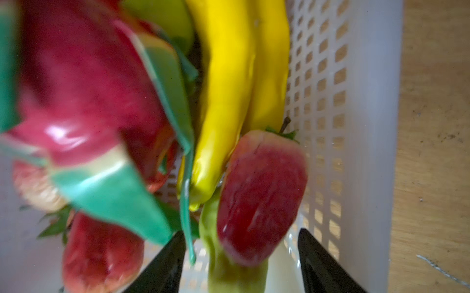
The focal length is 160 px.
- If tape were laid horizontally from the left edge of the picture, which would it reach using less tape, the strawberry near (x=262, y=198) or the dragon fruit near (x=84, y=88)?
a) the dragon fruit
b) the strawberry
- a
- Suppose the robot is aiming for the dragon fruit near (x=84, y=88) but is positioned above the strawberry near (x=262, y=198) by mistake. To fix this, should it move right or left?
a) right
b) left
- b
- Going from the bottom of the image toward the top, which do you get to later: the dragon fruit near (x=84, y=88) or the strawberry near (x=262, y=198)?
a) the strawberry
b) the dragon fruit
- b
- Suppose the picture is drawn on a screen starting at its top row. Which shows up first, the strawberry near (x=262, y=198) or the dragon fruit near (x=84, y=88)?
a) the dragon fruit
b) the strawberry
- a
